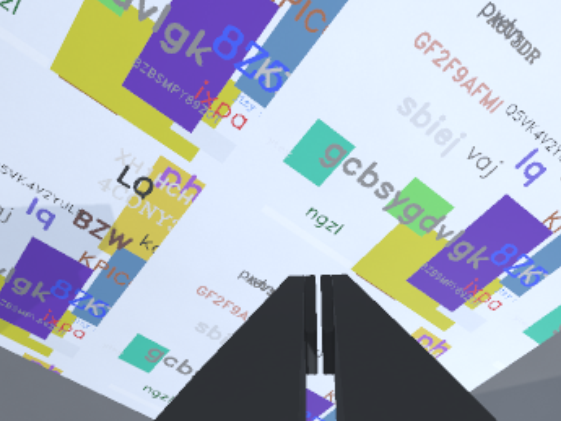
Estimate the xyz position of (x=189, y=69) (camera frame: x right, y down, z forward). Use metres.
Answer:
(-0.024, -0.037, 0.136)

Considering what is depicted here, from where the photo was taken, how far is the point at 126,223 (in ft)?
0.533

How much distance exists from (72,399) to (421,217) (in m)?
0.157

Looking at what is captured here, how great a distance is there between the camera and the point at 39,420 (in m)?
0.217

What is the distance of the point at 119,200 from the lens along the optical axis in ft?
0.519

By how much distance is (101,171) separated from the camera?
153 millimetres

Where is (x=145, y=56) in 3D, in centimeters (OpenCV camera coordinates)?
(-3.5, -4.0, 13.5)

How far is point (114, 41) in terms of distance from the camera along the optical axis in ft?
0.439

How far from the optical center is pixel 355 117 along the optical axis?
13.9 centimetres

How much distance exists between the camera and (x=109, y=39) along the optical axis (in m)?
0.134

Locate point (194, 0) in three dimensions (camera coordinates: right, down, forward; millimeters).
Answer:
(-21, -51, 127)

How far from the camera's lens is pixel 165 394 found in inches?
8.00

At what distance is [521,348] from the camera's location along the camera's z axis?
178 mm
